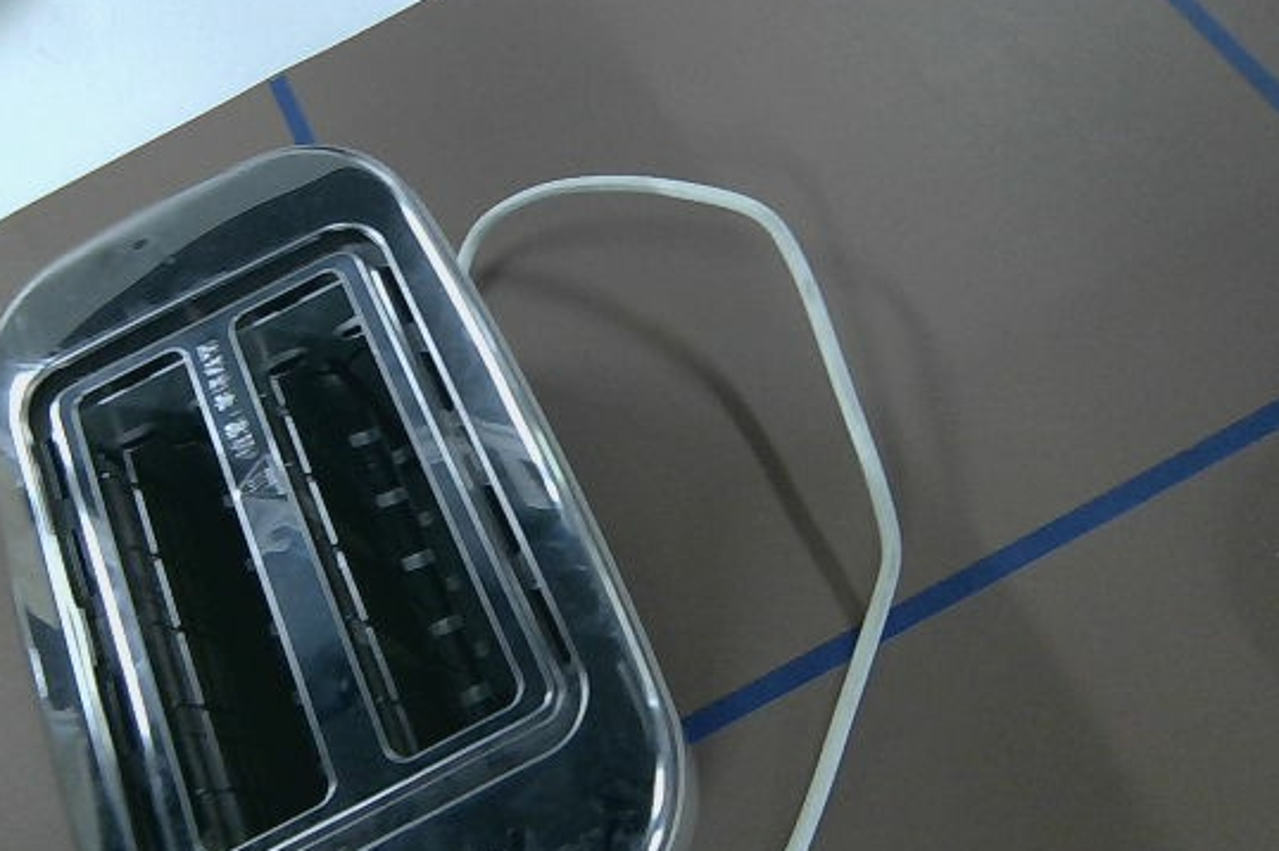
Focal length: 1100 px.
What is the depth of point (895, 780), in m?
0.413
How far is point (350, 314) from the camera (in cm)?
33.9
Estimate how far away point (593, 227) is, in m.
0.527
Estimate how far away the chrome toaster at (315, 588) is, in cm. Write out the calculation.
Real span ≈ 15.6 cm
Edge pixels: (38, 691), (576, 492)
Apparent span = √((576 − 38)² + (691 − 492)²) = 574 px
Distance from the camera = focal length × real span ÷ apparent span = 1100 × 15.6 ÷ 574 = 29.9 cm
